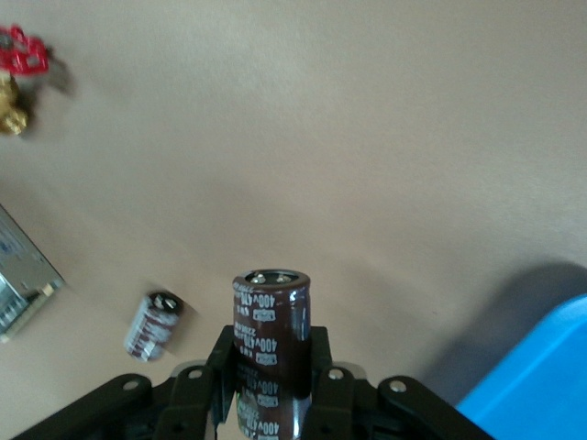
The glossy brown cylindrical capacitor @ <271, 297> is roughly 1.2 in across.
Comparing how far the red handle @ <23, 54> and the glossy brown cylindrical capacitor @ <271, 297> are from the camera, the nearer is the glossy brown cylindrical capacitor.
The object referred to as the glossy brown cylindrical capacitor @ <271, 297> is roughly 1.6 in long.
